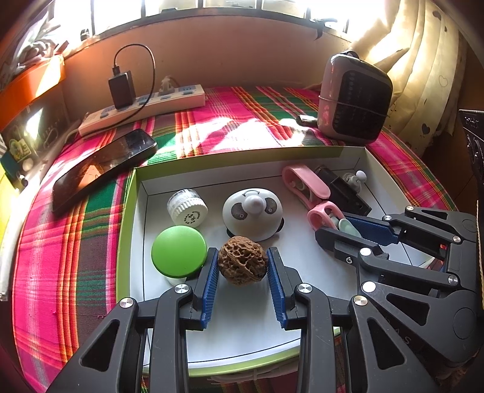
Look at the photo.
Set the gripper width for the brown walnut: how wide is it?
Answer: 3.1 cm
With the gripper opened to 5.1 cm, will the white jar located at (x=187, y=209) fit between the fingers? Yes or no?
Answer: yes
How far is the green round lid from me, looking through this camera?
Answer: 9.9 cm
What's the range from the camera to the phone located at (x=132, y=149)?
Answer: 19.3 cm
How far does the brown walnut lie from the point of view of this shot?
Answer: 10.5 cm
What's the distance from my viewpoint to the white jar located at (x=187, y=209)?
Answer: 12.4 cm
